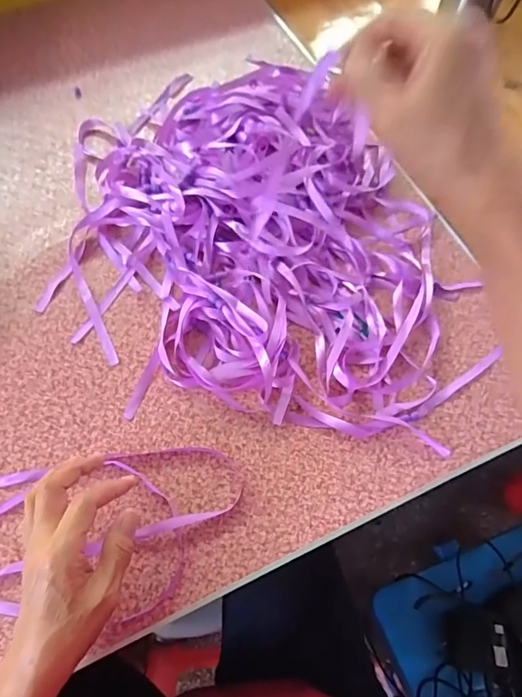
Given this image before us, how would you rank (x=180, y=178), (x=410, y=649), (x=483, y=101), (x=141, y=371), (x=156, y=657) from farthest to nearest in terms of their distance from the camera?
1. (x=156, y=657)
2. (x=410, y=649)
3. (x=180, y=178)
4. (x=141, y=371)
5. (x=483, y=101)

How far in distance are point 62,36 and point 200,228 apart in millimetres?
391

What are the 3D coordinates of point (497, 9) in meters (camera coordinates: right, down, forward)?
(0.319, -0.451, 0.729)

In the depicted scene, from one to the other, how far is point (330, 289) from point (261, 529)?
26.9 centimetres

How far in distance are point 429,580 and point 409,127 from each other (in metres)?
0.654

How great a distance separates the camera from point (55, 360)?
0.456 metres

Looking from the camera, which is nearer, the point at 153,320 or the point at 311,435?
the point at 311,435

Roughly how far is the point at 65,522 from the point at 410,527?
3.252ft

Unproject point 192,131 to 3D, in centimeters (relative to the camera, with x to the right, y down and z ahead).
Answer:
(-8.6, -25.5, 59.4)

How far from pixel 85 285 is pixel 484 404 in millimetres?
435

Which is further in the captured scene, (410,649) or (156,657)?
(156,657)

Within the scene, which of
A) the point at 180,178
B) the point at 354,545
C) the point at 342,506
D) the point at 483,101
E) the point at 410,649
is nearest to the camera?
the point at 483,101

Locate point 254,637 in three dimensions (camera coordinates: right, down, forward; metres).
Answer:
(-0.007, 0.345, 0.496)

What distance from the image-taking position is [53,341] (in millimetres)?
467

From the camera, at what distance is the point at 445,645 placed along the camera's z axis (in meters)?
0.640

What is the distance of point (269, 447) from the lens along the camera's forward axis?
1.413 ft

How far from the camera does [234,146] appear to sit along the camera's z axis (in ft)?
1.861

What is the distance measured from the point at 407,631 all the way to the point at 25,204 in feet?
2.562

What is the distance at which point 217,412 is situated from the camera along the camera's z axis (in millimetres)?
444

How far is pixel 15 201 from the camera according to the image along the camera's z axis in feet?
1.800

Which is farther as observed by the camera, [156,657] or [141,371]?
[156,657]

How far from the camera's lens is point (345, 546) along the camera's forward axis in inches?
42.43

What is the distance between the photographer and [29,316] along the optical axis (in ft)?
1.566
